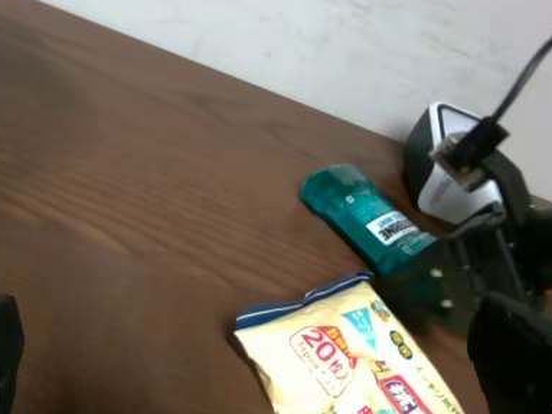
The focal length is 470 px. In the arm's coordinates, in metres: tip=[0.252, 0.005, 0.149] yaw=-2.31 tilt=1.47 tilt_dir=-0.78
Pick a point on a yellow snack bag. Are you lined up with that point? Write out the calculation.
Yellow snack bag: at (343, 365)
Spot straight below the gripper: below the image
Gap right in the image ≈ 0.111 m
Gap up in the image ≈ 0.093 m
Image right, in the arm's axes = (cos(yaw), sin(yaw)) = (cos(-2.31), sin(-2.31)) = (-0.674, -0.739)
Image up, in the arm's axes = (-sin(yaw), cos(yaw)) = (0.739, -0.674)
Move = gap right × image right + gap up × image up = 0.111 × (-0.674, -0.739) + 0.093 × (0.739, -0.674) = (-0.006, -0.145) m
New position = tip + move = (0.252, 0.005) + (-0.006, -0.145) = (0.246, -0.140) m
Distance to move = √((-0.006)² + (-0.145)²) = 0.145 m
Lined up (within 0.02 m)? 0.145 ≥ 0.02, so no
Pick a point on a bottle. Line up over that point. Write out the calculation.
Bottle: at (340, 196)
Spot straight below the gripper: below the image
Gap right in the image ≈ 0.150 m
Gap up in the image ≈ 0.273 m
Image right, in the arm's axes = (cos(yaw), sin(yaw)) = (cos(-2.31), sin(-2.31)) = (-0.674, -0.739)
Image up, in the arm's axes = (-sin(yaw), cos(yaw)) = (0.739, -0.674)
Move = gap right × image right + gap up × image up = 0.150 × (-0.674, -0.739) + 0.273 × (0.739, -0.674) = (0.101, -0.295) m
New position = tip + move = (0.252, 0.005) + (0.101, -0.295) = (0.353, -0.290) m
Distance to move = √(0.101² + (-0.295)²) = 0.312 m
Lined up before the move (within 0.02 m)? 0.312 ≥ 0.02, so no
